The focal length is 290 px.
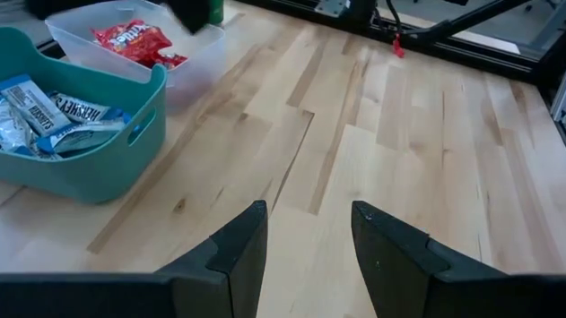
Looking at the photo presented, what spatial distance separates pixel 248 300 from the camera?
0.07m

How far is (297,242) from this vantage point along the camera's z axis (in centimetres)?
27.0

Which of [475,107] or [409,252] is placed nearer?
[409,252]

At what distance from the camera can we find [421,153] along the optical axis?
374mm

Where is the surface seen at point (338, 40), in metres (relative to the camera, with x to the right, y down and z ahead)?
(0.106, -0.226, 0.555)

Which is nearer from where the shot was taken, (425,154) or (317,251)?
(317,251)

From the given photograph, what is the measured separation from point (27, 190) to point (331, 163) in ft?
1.00

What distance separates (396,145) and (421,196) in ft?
0.26

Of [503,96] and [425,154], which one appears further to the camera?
[503,96]

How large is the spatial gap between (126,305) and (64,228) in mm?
275

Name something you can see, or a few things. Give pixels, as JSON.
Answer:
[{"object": "clear bin", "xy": [138, 43]}]

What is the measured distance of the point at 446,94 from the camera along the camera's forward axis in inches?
18.85

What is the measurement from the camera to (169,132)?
0.34m

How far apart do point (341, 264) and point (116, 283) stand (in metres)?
0.25

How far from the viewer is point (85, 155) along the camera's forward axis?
0.675 feet

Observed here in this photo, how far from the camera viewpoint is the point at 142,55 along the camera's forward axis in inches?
14.41

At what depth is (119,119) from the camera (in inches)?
12.71

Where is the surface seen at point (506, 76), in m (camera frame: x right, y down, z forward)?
(0.426, -0.157, 0.549)
